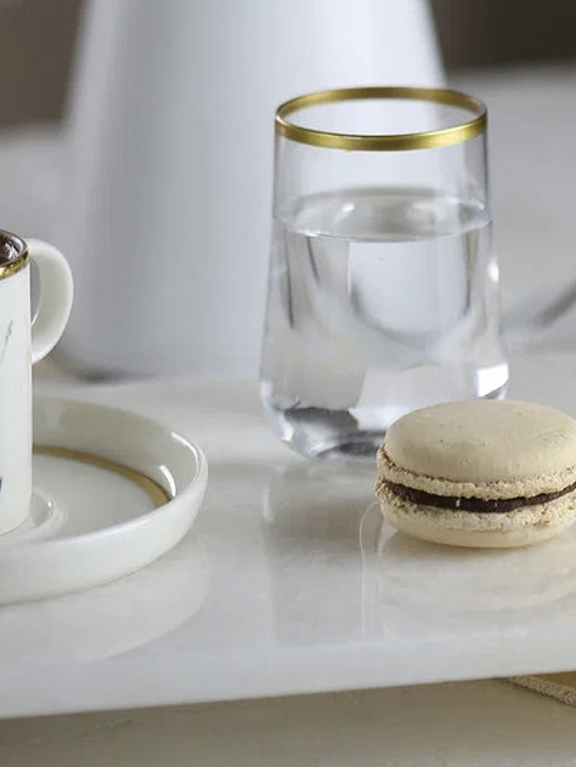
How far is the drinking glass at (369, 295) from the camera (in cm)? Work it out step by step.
Edge pixels: (369, 87), (369, 457)
Actual size ≈ 8.7 cm
Size in pixels = 457 - 87 = 370 px
Focal length ≈ 3590 px
Depth = focal length * actual size / size in pixels = 3590 * 8.7 / 370 = 84.4 cm
